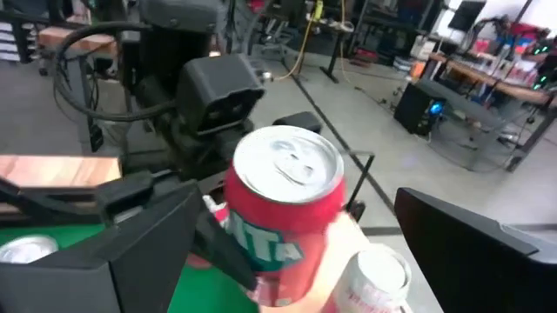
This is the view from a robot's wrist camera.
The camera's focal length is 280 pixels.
range to the red can near [285, 175] from gripper tips - 0.032 m.
gap fingertips the pink-and-white can near [370, 291] - 0.216 m.
Hand cam up/down from the gripper's centerline for the green felt - Down.
the green felt left-right offset relative to the gripper - 0.110 m left.
fingertips to the green felt along approach axis - 0.208 m.
